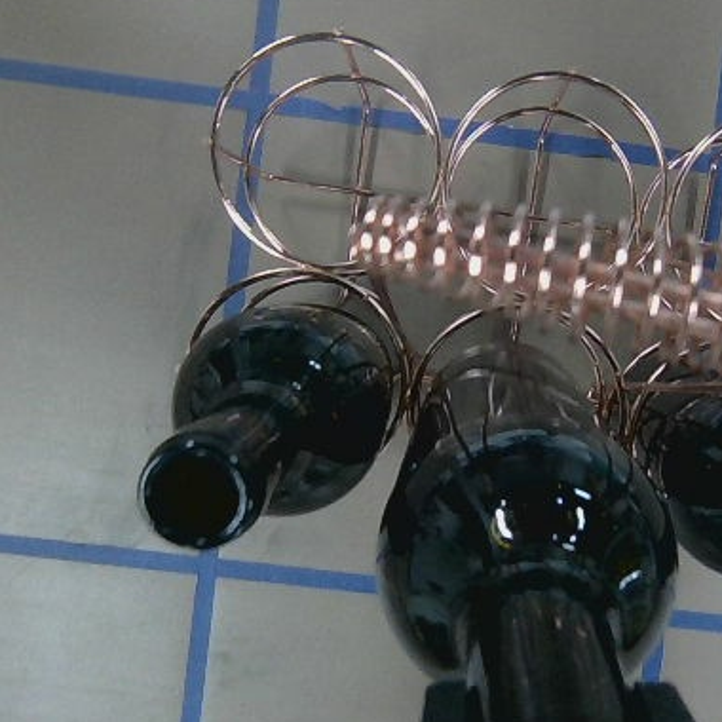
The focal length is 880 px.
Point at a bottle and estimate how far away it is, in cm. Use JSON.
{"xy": [285, 392], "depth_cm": 25.4}
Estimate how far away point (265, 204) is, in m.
0.443
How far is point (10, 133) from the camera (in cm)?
43.6
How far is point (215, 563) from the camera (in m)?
0.454
